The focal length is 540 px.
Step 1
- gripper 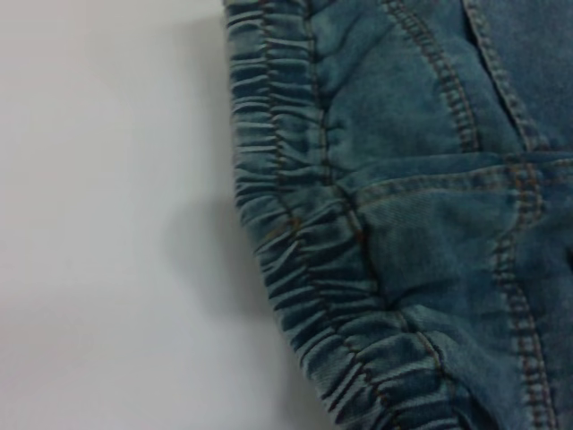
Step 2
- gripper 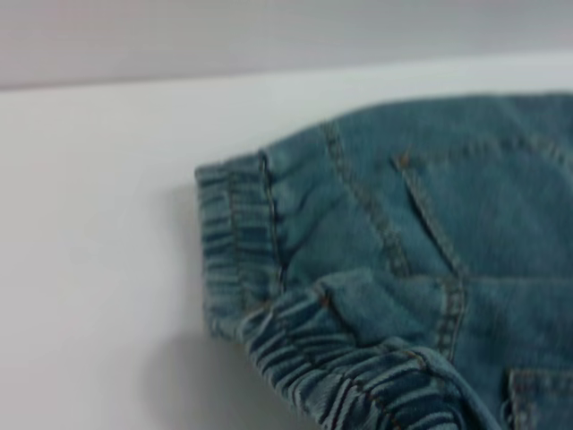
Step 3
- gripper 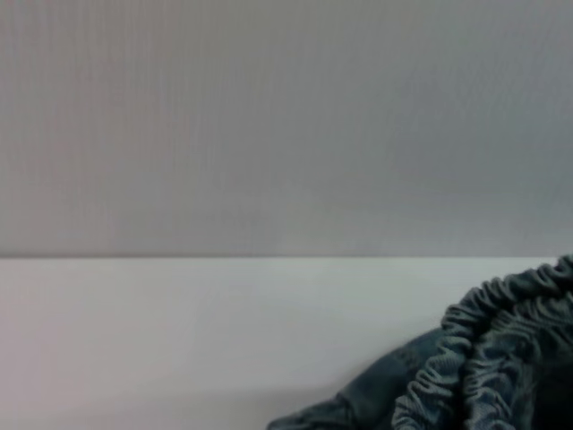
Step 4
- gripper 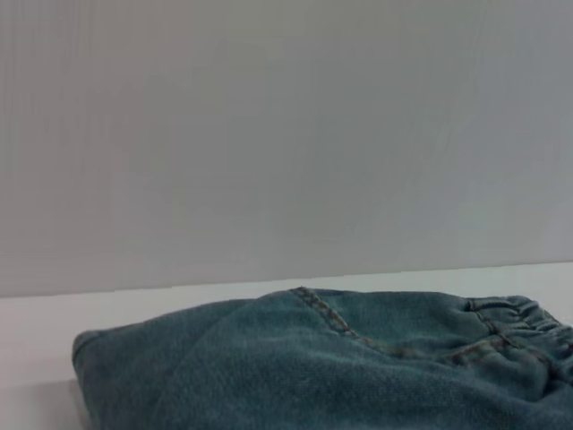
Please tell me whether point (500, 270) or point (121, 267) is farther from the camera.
point (500, 270)
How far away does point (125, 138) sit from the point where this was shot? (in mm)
approx. 318mm
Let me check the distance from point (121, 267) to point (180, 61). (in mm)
approx. 132mm
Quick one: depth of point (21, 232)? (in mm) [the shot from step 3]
approx. 323mm
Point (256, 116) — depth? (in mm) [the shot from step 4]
approx. 344mm
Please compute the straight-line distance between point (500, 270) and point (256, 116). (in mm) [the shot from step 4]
approx. 268mm
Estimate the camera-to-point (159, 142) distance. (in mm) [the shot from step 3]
approx. 297mm
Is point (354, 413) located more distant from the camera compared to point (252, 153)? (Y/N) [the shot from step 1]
N
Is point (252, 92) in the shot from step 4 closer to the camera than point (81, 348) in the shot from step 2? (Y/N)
N
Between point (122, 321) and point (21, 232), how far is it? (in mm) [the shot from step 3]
approx. 86mm
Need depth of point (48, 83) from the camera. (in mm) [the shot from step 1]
approx. 270mm
